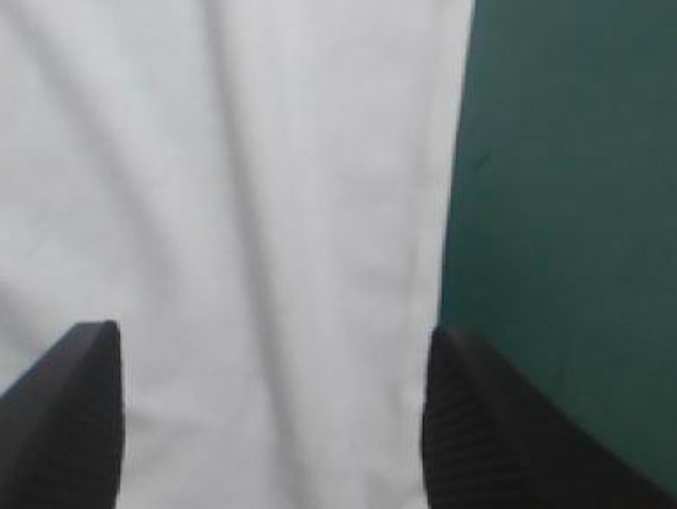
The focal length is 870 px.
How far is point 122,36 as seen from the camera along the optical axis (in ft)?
0.93

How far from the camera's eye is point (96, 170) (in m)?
0.29

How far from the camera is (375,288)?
0.926 ft

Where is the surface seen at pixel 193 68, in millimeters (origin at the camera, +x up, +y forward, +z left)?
(62, 282, 48)

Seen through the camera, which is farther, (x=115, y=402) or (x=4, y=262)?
(x=4, y=262)

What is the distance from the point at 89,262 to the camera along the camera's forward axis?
0.957 feet

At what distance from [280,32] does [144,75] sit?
0.05m

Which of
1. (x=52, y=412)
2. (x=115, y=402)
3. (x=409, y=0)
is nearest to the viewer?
(x=52, y=412)

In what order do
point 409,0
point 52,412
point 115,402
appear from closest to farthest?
point 52,412 < point 115,402 < point 409,0

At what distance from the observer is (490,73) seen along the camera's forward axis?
279 millimetres

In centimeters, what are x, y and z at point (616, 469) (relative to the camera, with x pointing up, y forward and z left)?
(-2.0, 8.9, -2.6)

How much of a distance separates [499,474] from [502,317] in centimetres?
19.8

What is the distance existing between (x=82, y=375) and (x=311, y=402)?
0.627 ft

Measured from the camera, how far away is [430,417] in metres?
0.12

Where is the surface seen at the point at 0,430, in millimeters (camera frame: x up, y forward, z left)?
(-18, 89, 34)

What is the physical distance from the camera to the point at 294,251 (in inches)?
11.07

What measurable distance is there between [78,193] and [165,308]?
1.94 inches

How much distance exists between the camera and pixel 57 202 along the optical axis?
293 mm

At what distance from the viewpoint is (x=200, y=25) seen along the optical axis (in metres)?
0.28

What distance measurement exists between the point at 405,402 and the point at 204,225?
0.09 m

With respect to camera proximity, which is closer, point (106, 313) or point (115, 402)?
point (115, 402)

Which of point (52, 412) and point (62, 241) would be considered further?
point (62, 241)

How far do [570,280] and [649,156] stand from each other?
0.149 ft
